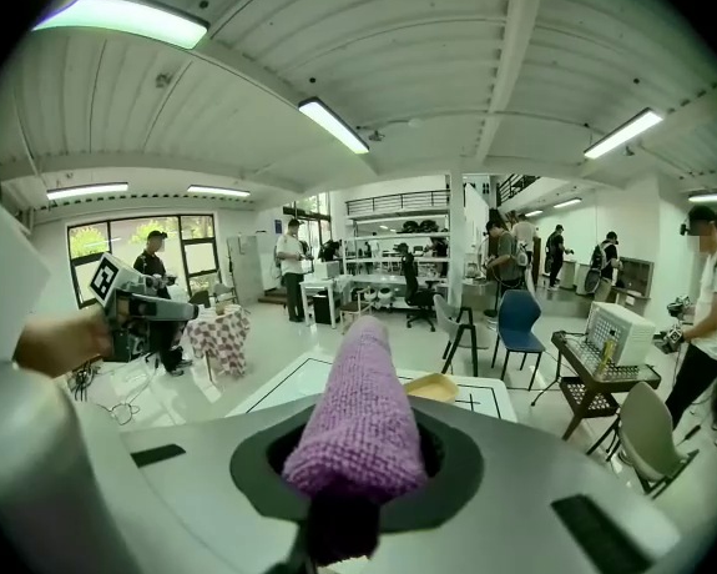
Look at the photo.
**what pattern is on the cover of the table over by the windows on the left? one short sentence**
It has a red and white checked pattern.

**What distance is the tan container near (433,387) from the camera at? Use feet. Number only.**
2

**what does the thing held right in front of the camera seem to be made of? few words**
soft woven fabric, like terry cloth

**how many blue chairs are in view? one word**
One

**What's the distance from my viewpoint to point (271,340)? Use feet. Number only.**
9

